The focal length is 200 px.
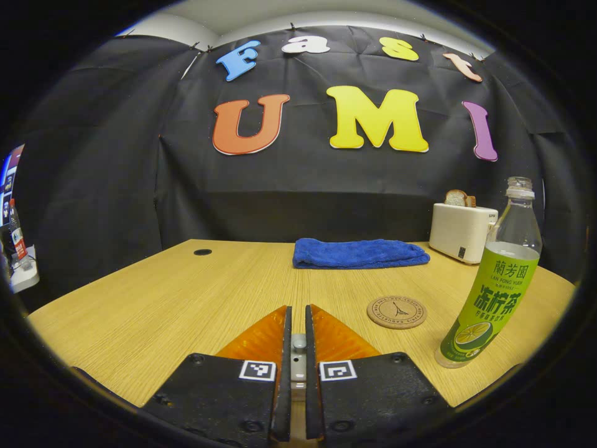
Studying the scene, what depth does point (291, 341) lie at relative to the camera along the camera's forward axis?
93 mm

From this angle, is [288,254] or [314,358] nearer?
[314,358]

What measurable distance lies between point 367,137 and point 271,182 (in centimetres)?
35.1

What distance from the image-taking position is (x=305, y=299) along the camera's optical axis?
0.281 meters

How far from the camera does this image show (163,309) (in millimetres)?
216

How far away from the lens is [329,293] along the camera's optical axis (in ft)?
0.983

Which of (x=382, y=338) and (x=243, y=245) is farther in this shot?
(x=243, y=245)

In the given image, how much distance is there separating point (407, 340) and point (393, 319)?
1.72 inches

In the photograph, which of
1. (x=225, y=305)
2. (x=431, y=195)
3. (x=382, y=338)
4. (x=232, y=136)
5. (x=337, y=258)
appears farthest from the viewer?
(x=232, y=136)

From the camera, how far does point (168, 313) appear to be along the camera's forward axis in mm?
208

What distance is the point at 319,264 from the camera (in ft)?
1.339

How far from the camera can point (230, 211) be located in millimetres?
649

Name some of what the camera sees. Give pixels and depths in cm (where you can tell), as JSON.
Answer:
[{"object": "water bottle", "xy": [490, 292]}, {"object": "coaster", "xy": [397, 312], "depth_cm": 22.2}, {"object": "small grey knob", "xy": [298, 341], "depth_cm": 9.3}]

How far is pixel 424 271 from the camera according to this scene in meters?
0.354

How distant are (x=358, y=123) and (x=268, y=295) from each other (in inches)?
24.34

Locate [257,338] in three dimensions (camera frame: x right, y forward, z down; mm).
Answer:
(-23, 94, 74)

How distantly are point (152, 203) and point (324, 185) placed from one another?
2.255 feet

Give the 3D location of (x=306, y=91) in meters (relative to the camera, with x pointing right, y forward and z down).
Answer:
(0.030, 0.590, -0.562)
